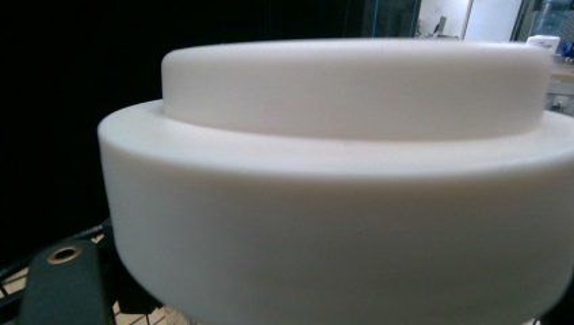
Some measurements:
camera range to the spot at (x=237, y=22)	1.19 metres
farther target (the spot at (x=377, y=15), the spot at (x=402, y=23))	the spot at (x=402, y=23)
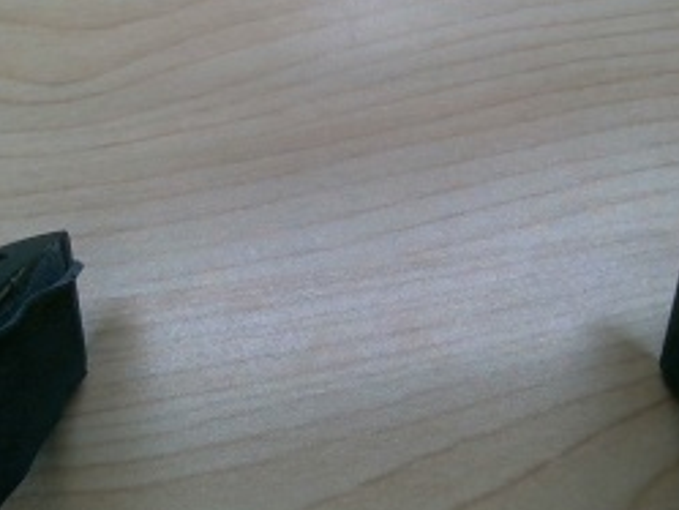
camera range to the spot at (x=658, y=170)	0.12 metres
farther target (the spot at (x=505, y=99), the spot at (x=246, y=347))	the spot at (x=505, y=99)
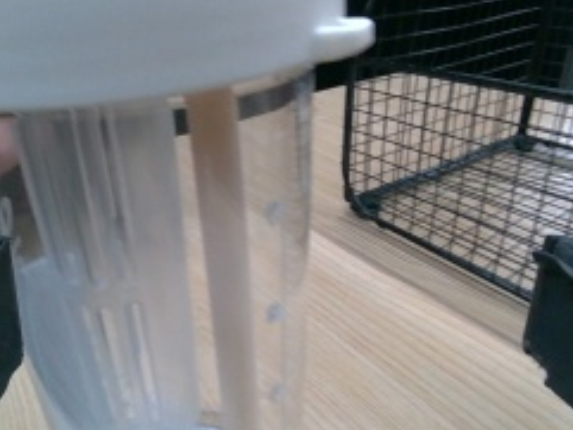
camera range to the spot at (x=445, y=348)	0.24 metres
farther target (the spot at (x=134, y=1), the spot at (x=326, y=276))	the spot at (x=326, y=276)
